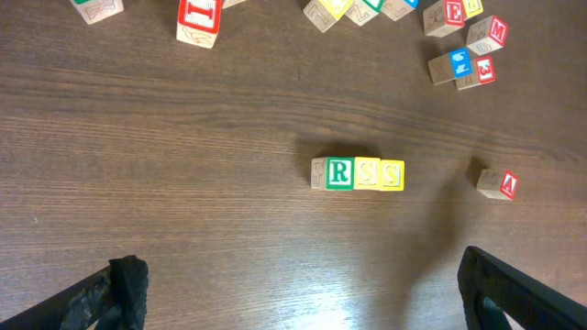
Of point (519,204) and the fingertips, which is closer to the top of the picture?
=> Point (519,204)
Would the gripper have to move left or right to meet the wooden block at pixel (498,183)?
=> Right
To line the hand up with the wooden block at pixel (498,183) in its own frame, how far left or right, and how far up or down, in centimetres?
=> Right by 25.7 cm, down by 11.1 cm
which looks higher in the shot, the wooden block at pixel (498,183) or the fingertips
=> The wooden block at pixel (498,183)
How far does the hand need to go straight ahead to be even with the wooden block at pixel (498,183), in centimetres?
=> 25.3 cm
